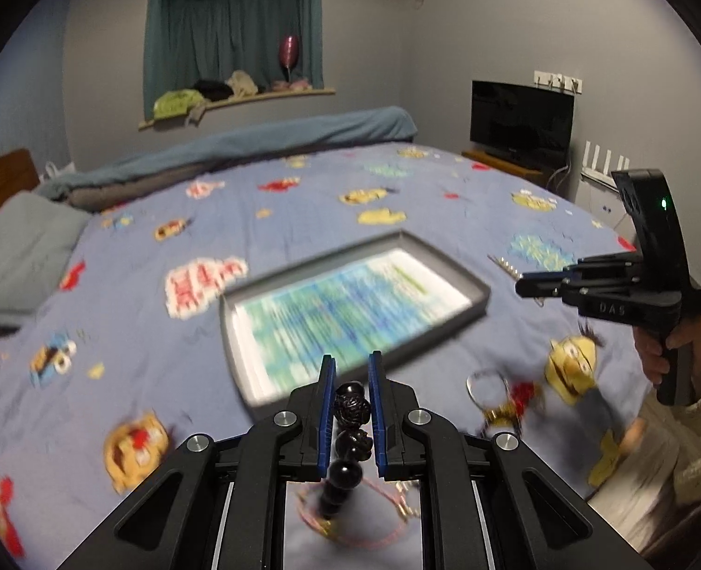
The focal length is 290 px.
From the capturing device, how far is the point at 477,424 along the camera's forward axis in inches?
8.86

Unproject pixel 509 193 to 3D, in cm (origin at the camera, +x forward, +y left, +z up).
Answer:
(70.1, -45.3, 26.6)

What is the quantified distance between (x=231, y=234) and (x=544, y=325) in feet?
1.909

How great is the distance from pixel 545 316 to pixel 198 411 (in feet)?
1.411

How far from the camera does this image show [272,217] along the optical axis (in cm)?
61.5

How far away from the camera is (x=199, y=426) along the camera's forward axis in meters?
0.229

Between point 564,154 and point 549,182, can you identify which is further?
point 549,182

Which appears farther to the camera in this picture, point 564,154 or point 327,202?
point 564,154

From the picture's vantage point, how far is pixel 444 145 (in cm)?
201.4

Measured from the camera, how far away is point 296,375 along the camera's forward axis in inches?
11.14

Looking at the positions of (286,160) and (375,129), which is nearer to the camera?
(286,160)

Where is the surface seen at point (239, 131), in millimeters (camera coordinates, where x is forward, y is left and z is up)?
(1052, 484, 671)

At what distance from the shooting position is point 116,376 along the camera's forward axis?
0.262m

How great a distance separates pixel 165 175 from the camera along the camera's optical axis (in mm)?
902

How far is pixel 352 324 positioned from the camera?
340mm

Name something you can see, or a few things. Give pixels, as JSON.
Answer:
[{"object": "metal ring", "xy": [486, 386]}, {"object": "dark bead bracelet", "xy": [350, 432]}]

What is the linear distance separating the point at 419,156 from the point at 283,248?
2.570ft

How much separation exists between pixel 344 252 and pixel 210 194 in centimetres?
61.0
